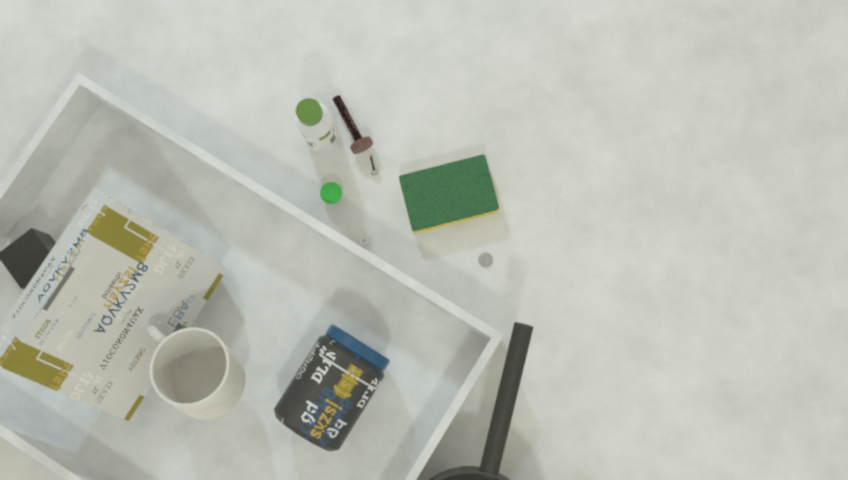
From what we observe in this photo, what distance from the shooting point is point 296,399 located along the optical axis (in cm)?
106.2

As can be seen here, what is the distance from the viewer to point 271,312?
1.162 meters

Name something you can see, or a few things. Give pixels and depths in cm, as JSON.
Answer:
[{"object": "mug", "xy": [196, 372], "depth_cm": 110.1}, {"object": "jar", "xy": [331, 389], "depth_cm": 105.7}]

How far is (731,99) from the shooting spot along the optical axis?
1.185 m

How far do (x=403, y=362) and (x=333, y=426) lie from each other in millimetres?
131

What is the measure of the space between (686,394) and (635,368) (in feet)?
0.220

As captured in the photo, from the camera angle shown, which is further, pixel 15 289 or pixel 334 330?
pixel 15 289

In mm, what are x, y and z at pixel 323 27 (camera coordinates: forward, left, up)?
(1220, 130, 274)

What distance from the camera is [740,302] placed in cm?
114.6

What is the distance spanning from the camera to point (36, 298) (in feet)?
3.359

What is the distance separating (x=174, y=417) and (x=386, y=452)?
26.1 centimetres

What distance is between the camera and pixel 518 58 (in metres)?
1.204

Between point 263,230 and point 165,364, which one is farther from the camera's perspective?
point 263,230

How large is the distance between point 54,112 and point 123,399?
0.354 metres

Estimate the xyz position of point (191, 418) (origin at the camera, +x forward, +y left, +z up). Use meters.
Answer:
(1.146, 0.282, -0.216)

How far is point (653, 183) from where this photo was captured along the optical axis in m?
1.172

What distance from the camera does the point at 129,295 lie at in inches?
41.80
